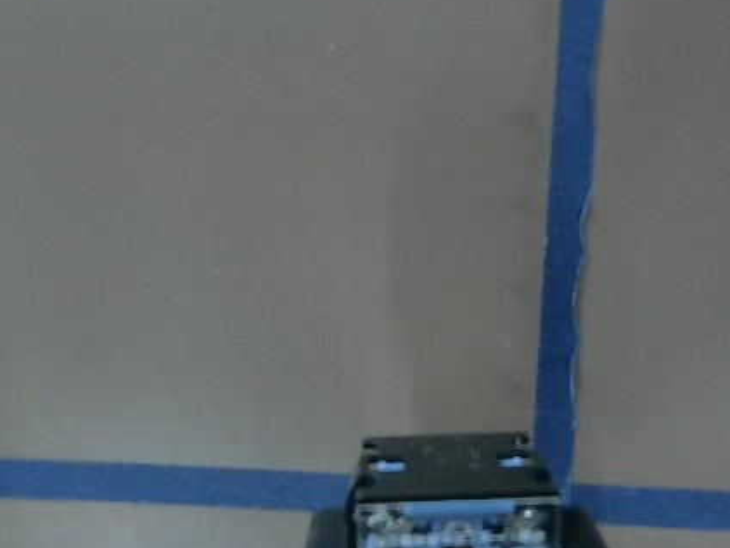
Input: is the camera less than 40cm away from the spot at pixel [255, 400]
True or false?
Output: True.
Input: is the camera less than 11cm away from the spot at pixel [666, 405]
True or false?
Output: False.
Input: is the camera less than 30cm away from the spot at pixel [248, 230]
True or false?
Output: True.
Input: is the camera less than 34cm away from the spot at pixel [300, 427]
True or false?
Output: True.
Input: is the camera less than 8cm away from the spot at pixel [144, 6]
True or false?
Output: False.
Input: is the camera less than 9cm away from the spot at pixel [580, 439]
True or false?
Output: False.
